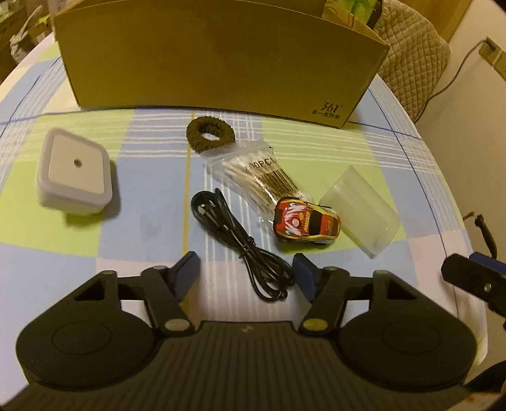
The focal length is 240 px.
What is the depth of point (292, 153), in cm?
24.0
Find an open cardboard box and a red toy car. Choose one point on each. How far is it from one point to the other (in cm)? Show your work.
Open cardboard box: at (218, 54), depth ≈ 18.6 cm
Red toy car: at (306, 223), depth ≈ 16.0 cm
Difference across the image ≈ 16.4 cm
Depth difference = 18.6 − 16.0 = 2.6 cm
Distance = √(difference across the image² + depth difference²) = √(16.4² + 2.6²) = 16.6 cm
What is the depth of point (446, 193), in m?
0.27
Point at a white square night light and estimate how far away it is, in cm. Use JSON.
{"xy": [74, 172], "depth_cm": 13.9}
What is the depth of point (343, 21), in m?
0.24
